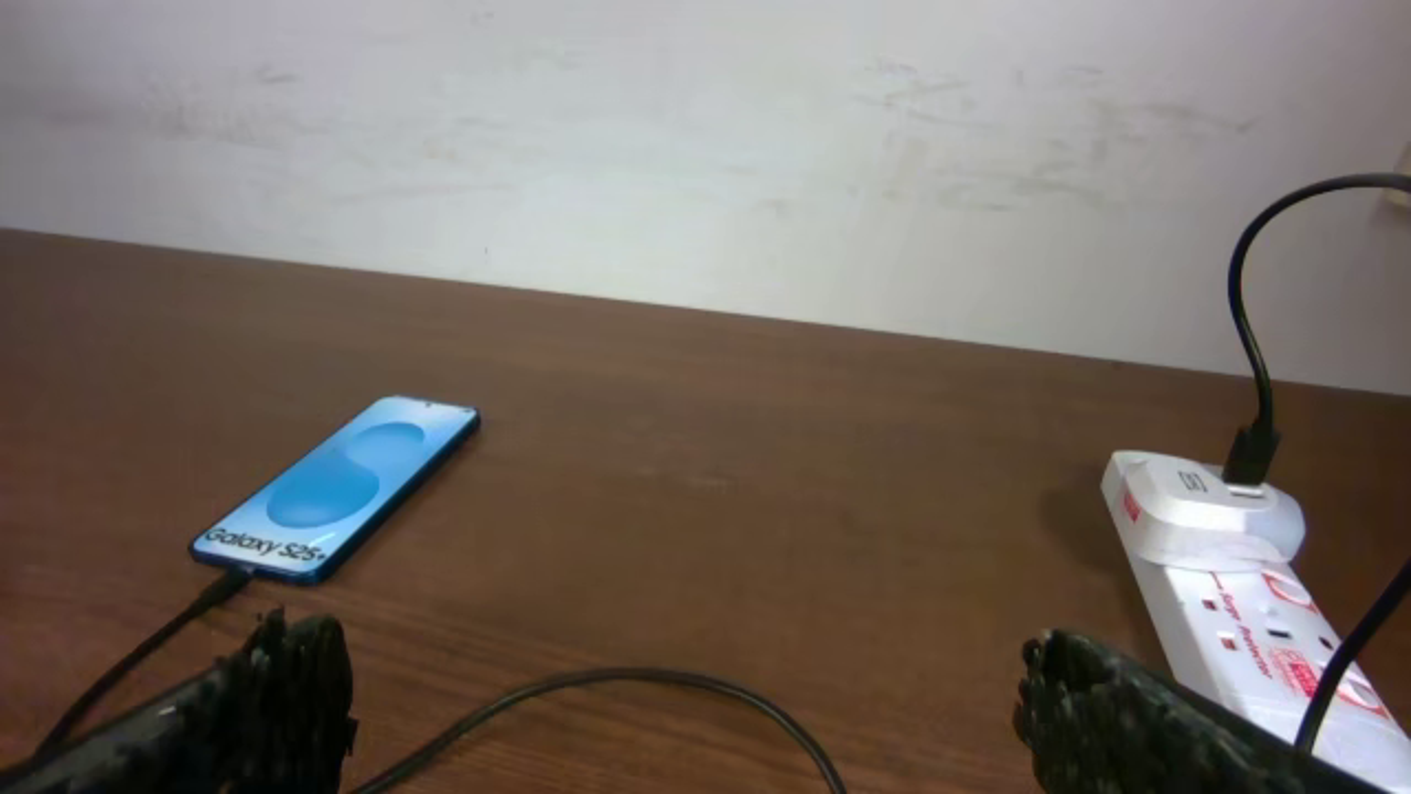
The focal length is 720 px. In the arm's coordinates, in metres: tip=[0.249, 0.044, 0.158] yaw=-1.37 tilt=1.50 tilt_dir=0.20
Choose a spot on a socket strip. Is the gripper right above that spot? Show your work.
Socket strip: pixel (1235, 596)
Spot straight below the gripper: below the picture
Offset right in the picture ~ 0.237 m
Offset up in the picture ~ 0.163 m
Picture right, in the arm's axes = (cos(yaw), sin(yaw)) = (cos(-1.37), sin(-1.37)) = (0.199, -0.980)
Picture up, in the arm's axes = (-sin(yaw), cos(yaw)) = (0.980, 0.199)
Move = offset right * picture right + offset up * picture up = 0.237 * (0.199, -0.980) + 0.163 * (0.980, 0.199) = (0.207, -0.200) m
Target = tip + move = (0.249, 0.044) + (0.207, -0.200) = (0.456, -0.156) m
Distance to move = sqrt(0.207**2 + (-0.200)**2) = 0.288 m
Lined up (within 0.02 m)? 0.288 >= 0.02, so no
